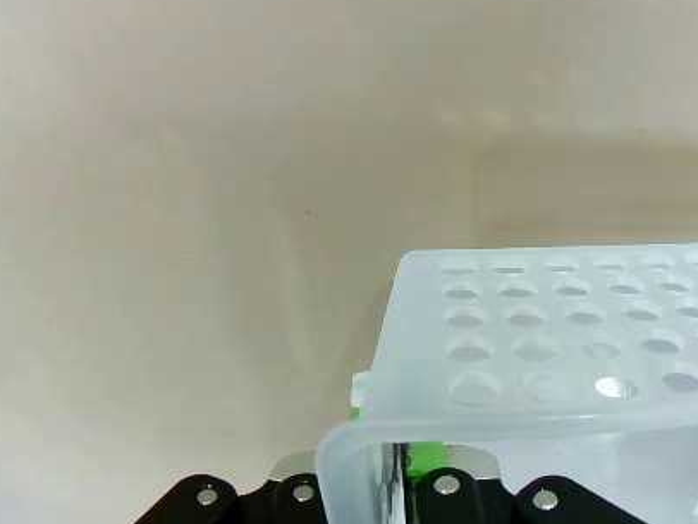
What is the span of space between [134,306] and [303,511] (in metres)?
0.125

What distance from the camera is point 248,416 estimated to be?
0.215 meters

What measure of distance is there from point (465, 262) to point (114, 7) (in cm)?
11.4

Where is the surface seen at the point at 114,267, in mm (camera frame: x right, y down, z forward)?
(-76, 2, 193)

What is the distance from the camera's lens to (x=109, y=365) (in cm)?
21.6

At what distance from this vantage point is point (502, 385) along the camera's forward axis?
0.100 metres

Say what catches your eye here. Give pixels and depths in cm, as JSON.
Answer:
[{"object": "basket", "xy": [650, 327], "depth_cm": 10.9}]

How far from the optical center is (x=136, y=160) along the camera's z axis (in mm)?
172

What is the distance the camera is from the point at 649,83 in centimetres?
13.9

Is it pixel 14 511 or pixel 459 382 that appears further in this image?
pixel 14 511

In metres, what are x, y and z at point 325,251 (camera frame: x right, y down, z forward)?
(-0.007, -0.003, 0.176)

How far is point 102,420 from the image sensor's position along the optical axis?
9.18 inches

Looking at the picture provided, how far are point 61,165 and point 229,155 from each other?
0.058m

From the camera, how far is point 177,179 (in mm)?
173

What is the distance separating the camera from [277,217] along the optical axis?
6.83 inches

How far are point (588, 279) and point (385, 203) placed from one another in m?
0.060

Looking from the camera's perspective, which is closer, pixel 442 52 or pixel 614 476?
pixel 442 52

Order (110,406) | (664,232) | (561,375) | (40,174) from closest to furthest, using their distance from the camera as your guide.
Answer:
(561,375)
(664,232)
(40,174)
(110,406)
